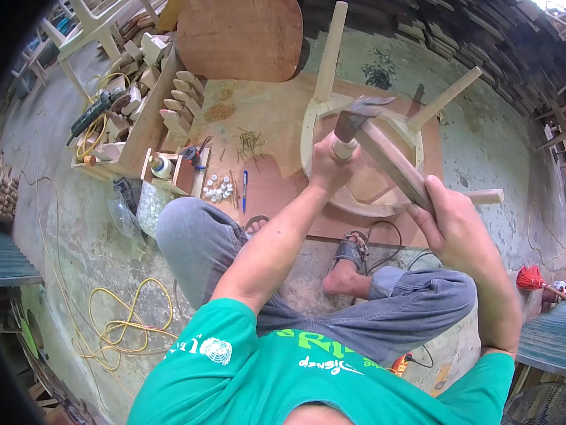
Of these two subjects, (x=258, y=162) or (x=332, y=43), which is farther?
(x=258, y=162)

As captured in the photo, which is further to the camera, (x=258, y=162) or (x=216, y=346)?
(x=258, y=162)

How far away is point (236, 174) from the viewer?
0.756 meters

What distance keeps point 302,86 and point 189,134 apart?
1.664 ft

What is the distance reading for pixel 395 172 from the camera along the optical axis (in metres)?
0.222

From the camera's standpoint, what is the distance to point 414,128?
769 millimetres

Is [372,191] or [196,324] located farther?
[372,191]

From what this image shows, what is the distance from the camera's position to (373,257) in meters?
0.738

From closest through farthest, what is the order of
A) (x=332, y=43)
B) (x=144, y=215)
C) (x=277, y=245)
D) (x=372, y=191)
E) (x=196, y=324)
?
(x=196, y=324)
(x=277, y=245)
(x=332, y=43)
(x=144, y=215)
(x=372, y=191)

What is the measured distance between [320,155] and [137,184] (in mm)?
698

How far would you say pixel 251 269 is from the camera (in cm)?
29.9

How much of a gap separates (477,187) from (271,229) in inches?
47.08

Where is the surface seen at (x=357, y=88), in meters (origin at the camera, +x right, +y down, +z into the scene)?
(0.321, -0.569, 0.835)

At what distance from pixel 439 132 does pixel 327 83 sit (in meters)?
0.672

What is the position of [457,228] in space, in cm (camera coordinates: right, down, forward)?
(18.2, 1.5, 17.4)

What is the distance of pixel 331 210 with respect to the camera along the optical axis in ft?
2.490

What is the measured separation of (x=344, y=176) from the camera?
360 mm

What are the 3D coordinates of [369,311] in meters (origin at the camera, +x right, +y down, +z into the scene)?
(0.193, 0.227, 0.435)

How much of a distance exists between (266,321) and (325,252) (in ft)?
1.271

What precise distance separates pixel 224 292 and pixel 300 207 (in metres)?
0.183

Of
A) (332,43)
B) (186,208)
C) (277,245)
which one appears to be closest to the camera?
(186,208)

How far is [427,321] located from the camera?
0.333m

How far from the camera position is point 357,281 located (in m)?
0.580
